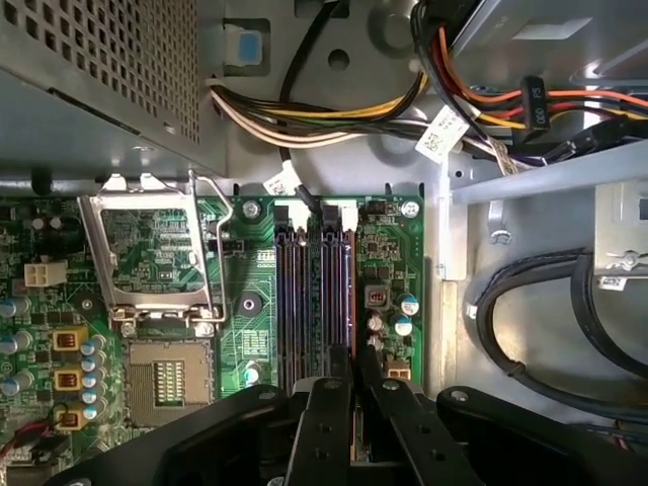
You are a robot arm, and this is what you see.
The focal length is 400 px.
direct distance the empty processor socket at (167, 380)–the spot at (318, 28) (inches): 7
the empty processor socket at (167, 380) distance from viewpoint (inches): 7
the spot at (184, 220) to the spot at (428, 418) dist (inches): 5
camera-to-spot at (318, 28) distance (inches): 7
the spot at (184, 220) distance from viewpoint (inches): 7
distant one of the spot at (76, 260), the spot at (428, 418): spot at (76, 260)
